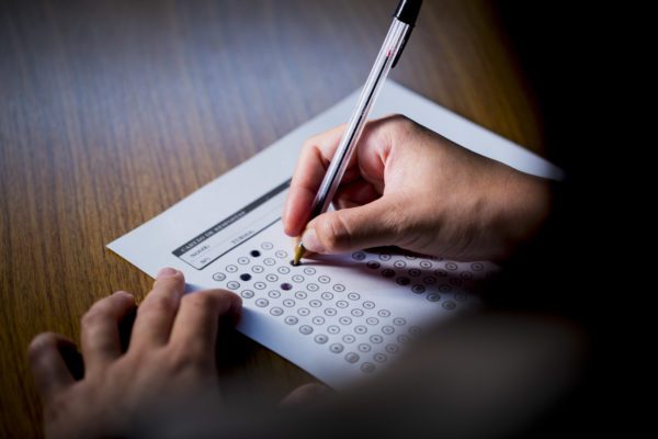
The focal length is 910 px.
Can you measure the pen barrel @ [360, 116] to the pen clip @ [403, 46]? Roughly is fine. -> 4 cm
What's the depth to the pen barrel @ [360, 116]? Roughly is fine. -> 38 cm
What's the camera's distance to the pen clip @ [403, 46]? Roughly is fine. -> 39 cm
From where the camera is, is the spot at pixel [240, 41] the more distant one compared to the spot at pixel [321, 173]? (yes/no) -> yes
Depth of the spot at pixel [95, 132] from the viewer? Roughly is fine. -> 42 cm
What is the depth value of the spot at pixel [201, 68]? Roughly is fine. -> 46 cm
